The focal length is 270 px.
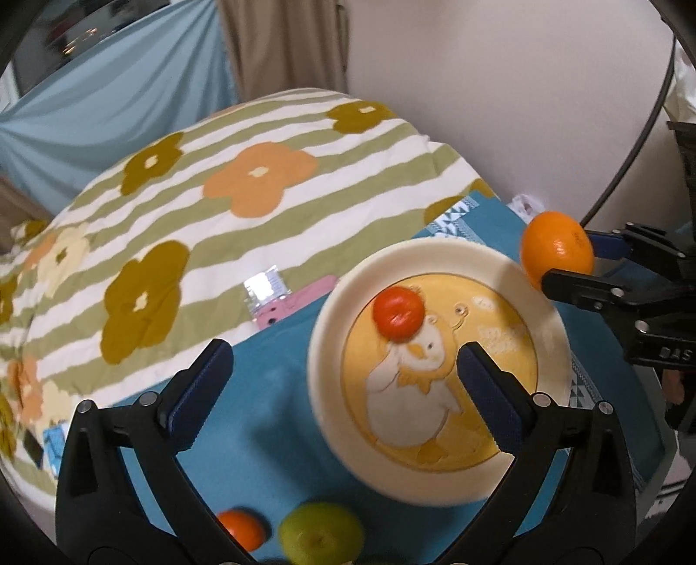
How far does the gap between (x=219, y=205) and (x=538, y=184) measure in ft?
2.786

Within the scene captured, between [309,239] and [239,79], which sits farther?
[239,79]

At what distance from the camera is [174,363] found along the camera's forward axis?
348 mm

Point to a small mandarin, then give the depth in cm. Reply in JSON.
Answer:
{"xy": [555, 246], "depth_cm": 11.8}

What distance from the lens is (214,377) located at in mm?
87

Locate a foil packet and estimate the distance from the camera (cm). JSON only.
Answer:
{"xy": [266, 287], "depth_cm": 44.2}

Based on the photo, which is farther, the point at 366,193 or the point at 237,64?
the point at 237,64

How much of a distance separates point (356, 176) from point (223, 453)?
574 mm

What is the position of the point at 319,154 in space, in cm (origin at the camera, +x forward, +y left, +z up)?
(64.7, 7.0, 28.6)

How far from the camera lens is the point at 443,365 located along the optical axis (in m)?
0.181

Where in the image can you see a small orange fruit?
[242, 528]

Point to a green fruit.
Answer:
[320,537]

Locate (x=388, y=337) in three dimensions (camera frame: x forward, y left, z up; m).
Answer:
(0.181, -0.029, -0.050)

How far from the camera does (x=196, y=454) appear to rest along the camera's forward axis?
5.67 inches

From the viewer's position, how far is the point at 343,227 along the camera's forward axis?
0.512 m

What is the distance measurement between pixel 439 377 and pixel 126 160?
1.139 metres

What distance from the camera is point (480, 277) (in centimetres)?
21.3

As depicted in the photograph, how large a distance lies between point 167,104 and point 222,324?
45.34 inches

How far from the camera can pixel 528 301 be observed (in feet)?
0.620

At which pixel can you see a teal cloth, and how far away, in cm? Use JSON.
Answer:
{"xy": [270, 391], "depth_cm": 17.9}

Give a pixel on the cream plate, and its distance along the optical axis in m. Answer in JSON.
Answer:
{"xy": [331, 373], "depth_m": 0.166}

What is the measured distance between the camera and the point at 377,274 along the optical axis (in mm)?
203

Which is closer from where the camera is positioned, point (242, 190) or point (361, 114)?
point (242, 190)
